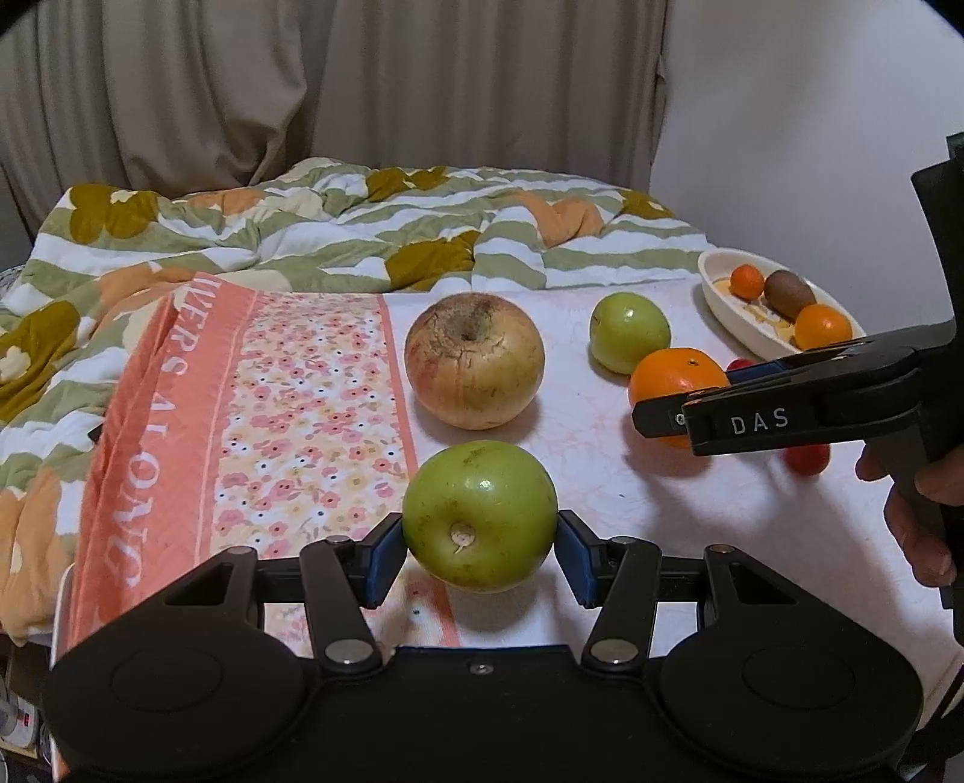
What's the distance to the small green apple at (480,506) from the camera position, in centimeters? roughly 12.8cm
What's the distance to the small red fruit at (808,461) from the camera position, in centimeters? roughly 22.9cm
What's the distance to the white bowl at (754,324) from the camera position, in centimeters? roughly 29.2cm
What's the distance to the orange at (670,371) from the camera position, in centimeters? roughly 21.6cm
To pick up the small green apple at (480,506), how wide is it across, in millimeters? roughly 48mm
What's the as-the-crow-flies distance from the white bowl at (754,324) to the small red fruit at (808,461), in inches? roughly 4.6in
